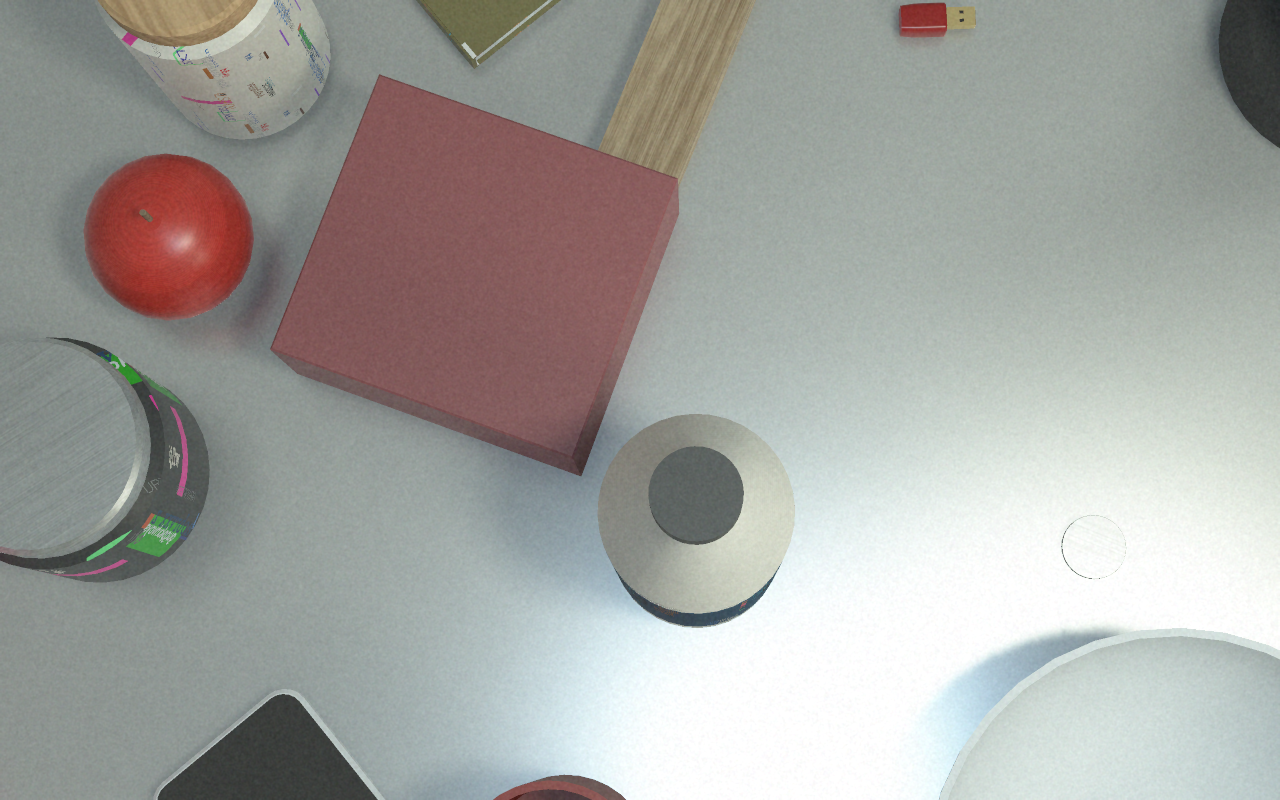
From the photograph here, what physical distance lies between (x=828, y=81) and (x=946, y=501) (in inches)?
7.08

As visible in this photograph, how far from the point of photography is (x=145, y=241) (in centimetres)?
80.1

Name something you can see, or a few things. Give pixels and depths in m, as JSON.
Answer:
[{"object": "bottle", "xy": [696, 518], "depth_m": 0.656}, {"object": "jar", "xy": [93, 463], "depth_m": 0.750}]

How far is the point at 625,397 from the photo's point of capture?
0.848m

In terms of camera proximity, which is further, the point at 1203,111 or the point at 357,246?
the point at 1203,111

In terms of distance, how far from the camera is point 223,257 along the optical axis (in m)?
0.813

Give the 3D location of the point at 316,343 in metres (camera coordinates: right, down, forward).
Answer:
(-0.123, -0.021, 0.796)

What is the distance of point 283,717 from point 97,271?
0.619ft

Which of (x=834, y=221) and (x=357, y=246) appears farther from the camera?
(x=834, y=221)

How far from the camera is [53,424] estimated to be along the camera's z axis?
0.753 m

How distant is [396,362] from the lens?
0.794 metres

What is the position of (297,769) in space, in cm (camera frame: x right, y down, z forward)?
(-13.4, 14.4, 82.0)

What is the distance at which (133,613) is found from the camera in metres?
0.839

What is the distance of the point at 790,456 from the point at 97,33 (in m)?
0.339

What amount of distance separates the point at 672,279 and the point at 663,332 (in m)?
0.022

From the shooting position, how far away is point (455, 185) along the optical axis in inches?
31.65

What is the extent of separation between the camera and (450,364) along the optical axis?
793mm
